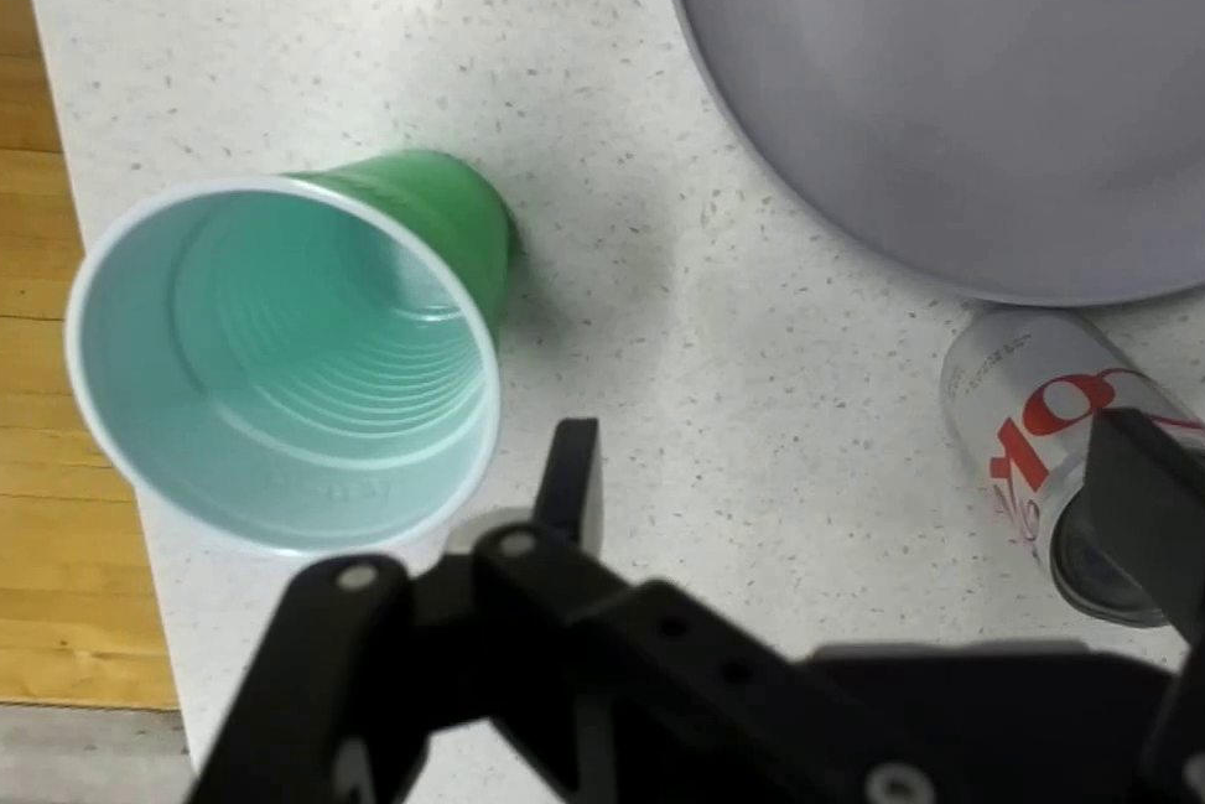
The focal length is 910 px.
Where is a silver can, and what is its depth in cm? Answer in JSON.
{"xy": [1038, 372], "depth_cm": 26.8}
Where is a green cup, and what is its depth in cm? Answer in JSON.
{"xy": [289, 297], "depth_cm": 25.1}
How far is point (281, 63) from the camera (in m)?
0.277
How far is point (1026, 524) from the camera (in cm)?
23.6
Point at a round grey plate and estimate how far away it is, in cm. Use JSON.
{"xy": [1081, 102], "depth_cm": 27.6}
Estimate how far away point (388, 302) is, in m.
0.301
